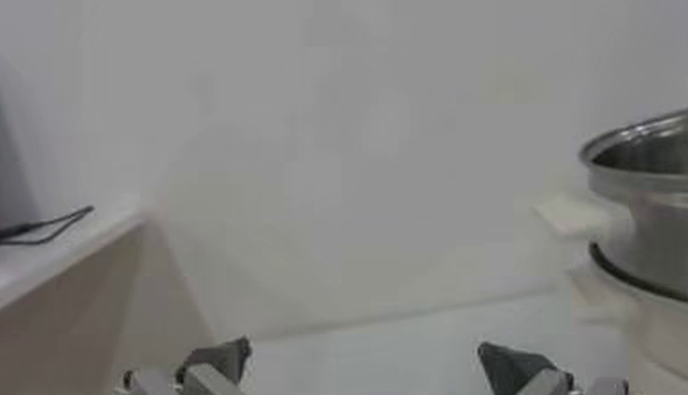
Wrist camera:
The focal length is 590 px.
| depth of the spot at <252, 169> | 0.749 m |
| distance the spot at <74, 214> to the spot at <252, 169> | 0.249 m |
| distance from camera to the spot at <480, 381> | 0.571 m |
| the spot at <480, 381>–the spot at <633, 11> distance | 0.432 m |
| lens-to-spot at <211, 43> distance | 0.723 m |
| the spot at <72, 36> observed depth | 0.745 m |
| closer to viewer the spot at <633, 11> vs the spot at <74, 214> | the spot at <633, 11> |
